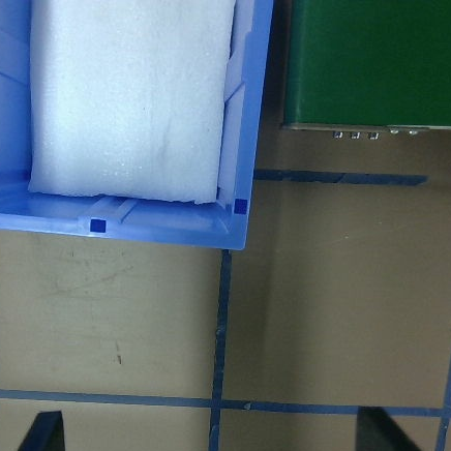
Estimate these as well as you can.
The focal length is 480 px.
To line the hand up with the white foam, how far left or right, and how far up or down? Answer: 49 millimeters left, 178 millimeters up
what's the forward distance to the white foam from the fingertips along the gripper's axis Answer: 264 millimeters
